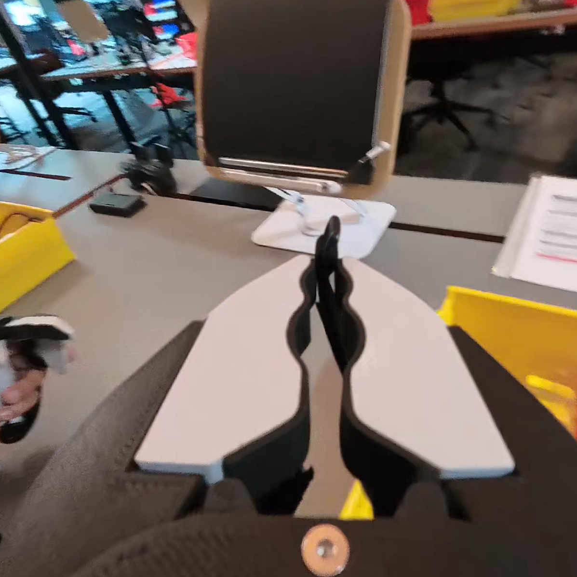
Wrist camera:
Input: Give an estimate of the distance between the spot at (399,182) and the spot at (100,281). (Unit: centimetres)
Output: Approximately 58.1 centimeters
Input: Tell me the distance between the camera and the spot at (288,69). (Unit: centimetres)
Output: Approximately 49.4 centimeters
Input: Work out how far the spot at (399,182) is from the camera's viewpoint. (Unit: centimetres)
Output: Approximately 74.1 centimeters
Input: Please tell me the depth of the spot at (252,266) as seen from the camera. (Unit: centimetres)
Output: Approximately 64.8 centimeters
Input: what depth is the spot at (567,57) at
(Unit: centimetres)
Output: Approximately 304.7 centimeters
Input: Need depth of the spot at (96,192) from the camera. (Unit: centimetres)
Output: Approximately 99.6 centimeters
